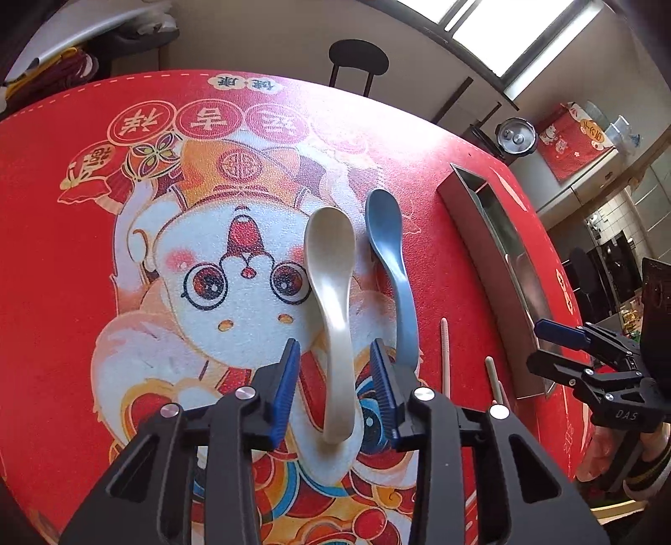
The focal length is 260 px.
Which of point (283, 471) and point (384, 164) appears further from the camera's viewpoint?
point (384, 164)

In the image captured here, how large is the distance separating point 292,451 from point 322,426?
2.3 centimetres

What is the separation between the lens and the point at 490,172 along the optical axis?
1.523 ft

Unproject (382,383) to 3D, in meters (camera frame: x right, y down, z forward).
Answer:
(0.018, 0.039, 0.089)

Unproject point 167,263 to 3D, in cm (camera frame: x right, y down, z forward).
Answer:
(-10.0, -1.0, 13.2)

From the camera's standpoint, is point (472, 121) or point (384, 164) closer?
point (384, 164)

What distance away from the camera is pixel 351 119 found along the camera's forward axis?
0.956 feet

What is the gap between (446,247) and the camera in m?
0.249

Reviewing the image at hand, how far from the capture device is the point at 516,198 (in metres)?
0.482

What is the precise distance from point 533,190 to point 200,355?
201.8 centimetres

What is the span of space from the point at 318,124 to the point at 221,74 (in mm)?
164

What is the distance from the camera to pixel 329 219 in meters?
0.170

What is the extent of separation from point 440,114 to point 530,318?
143.2 cm

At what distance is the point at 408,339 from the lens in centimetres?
15.9

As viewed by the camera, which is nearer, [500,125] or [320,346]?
[320,346]

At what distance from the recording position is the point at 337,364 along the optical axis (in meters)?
0.131

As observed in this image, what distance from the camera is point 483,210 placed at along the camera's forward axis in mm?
310
